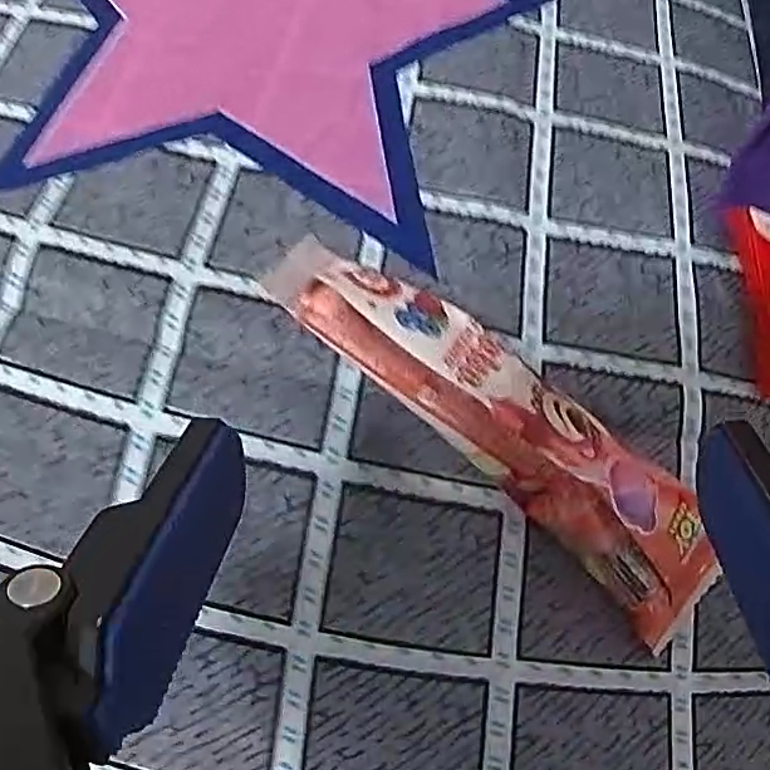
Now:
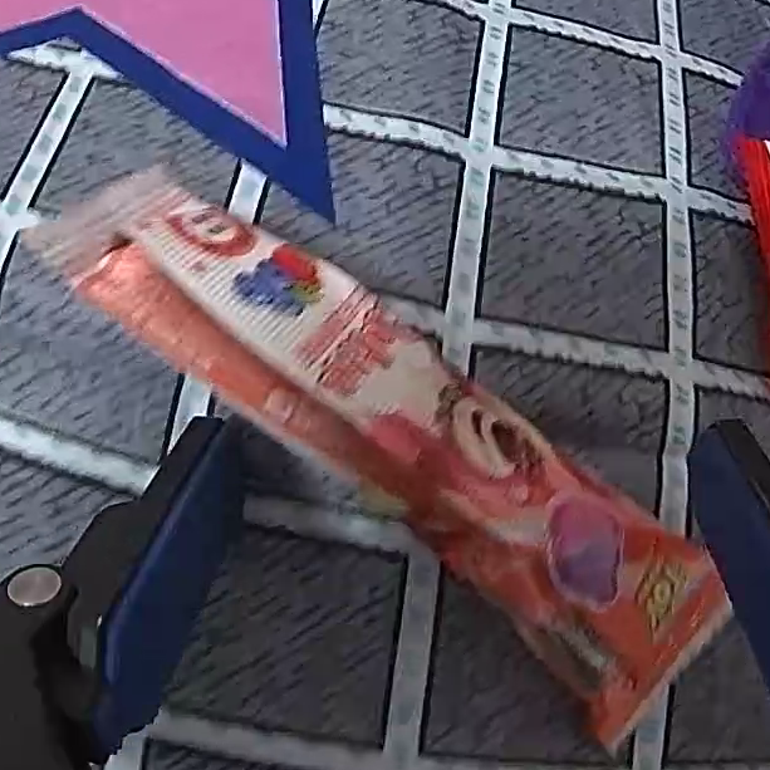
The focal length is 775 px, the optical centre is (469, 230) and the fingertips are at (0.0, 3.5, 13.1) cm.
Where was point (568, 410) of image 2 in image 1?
[612, 407]
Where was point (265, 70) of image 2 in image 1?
[373, 163]
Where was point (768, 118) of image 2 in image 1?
[750, 191]
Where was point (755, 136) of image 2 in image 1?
[741, 205]
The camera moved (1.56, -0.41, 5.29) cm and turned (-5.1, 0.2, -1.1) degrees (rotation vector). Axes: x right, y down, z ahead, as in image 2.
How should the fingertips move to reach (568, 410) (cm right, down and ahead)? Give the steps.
Same point in image 1: (612, 407)
Lens distortion: small
Corrected for the turn = (612, 407) rotated by (5.1, -0.2, 1.1) degrees = (604, 338)
Parallax in y = 338 - 410 = -72 px
Pixels from centre = 338 - 230 = 108 px
Depth = (focal length · move down - pixels from centre · move ahead) / parallax = (775 · (-0.41) - 108 · 5.29) / (-72) = (-317.75 - 571.32) / (-72) = -889.07 / (-72) = 12.3 cm
Right of the camera = (x - centre x) · depth / focal length = (568 - 469) · 12.3 / 775 = 1.6 cm
Down from the camera = (y - centre y) · depth / focal length = (410 - 230) · 12.3 / 775 = 2.9 cm
From the fingertips = (right, down, depth) - fingertips = (1.6, 2.9, 12.3) - (0.0, 3.5, 13.1) = (1.6, -0.6, -0.8) cm
Between the fingers? yes
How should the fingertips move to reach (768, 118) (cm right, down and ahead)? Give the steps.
Same point in image 1: (750, 191)
Lens distortion: large, but it mostly cancels out here
Corrected for the turn = (750, 191) rotated by (5.1, -0.2, 1.1) degrees = (751, 127)
Parallax in x = 751 - 768 = -17 px
Pixels from centre = 751 - 469 = 282 px
Depth = (focal length · move right - pixels from centre · move ahead) / parallax = (775 · 1.56 - 282 · 5.29) / (-17) = (1209 - 1491.78) / (-17) = -282.78 / (-17) = 16.6 cm
Right of the camera ≈ 6.8 cm
Down from the camera ≈ -2.5 cm
From the fingertips = (right, down, depth) - fingertips = (6.8, -2.5, 16.6) - (0.0, 3.5, 13.1) = (6.8, -6.0, 3.5) cm
Between the fingers? no
